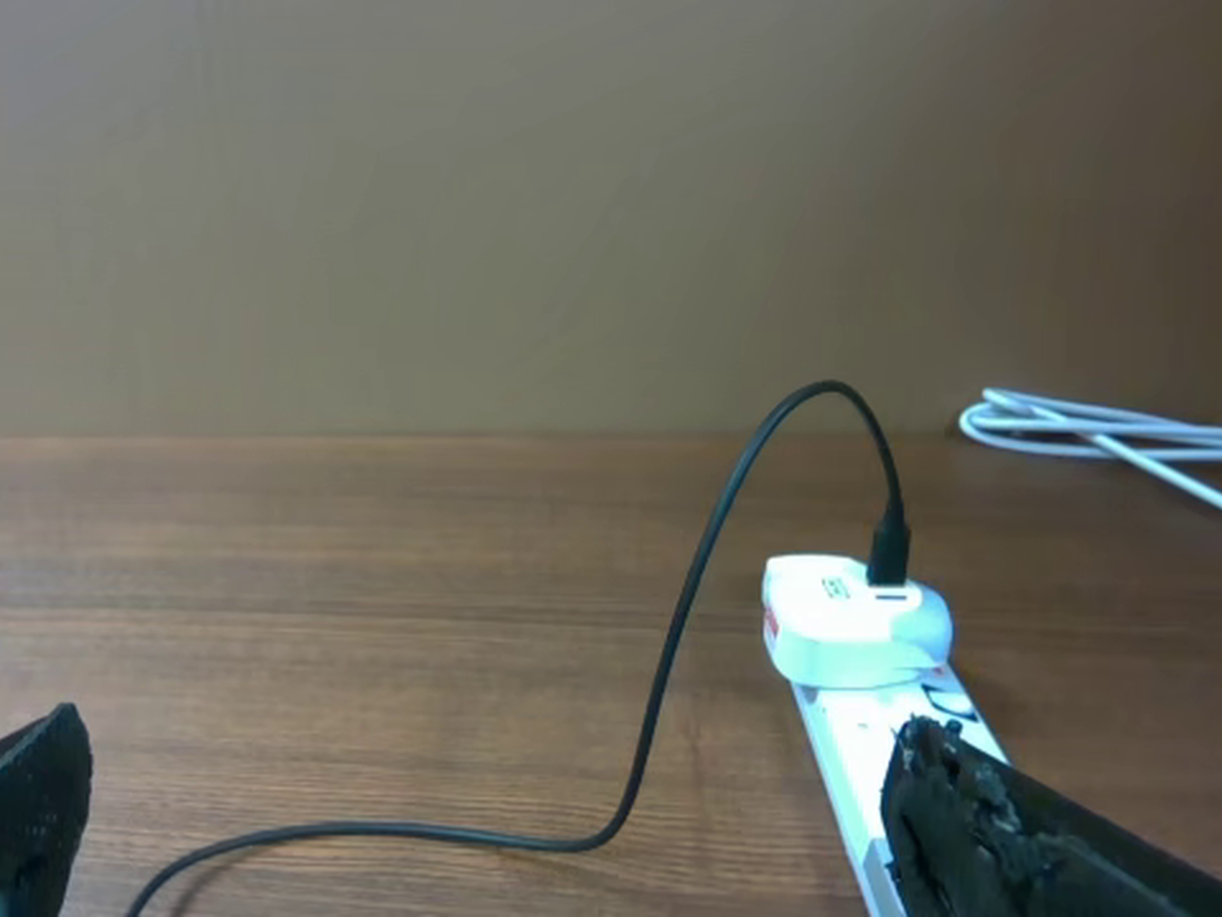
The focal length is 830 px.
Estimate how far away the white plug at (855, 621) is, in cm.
31.4
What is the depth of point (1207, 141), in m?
0.52
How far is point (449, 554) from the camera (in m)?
0.48
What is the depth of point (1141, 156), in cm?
52.3
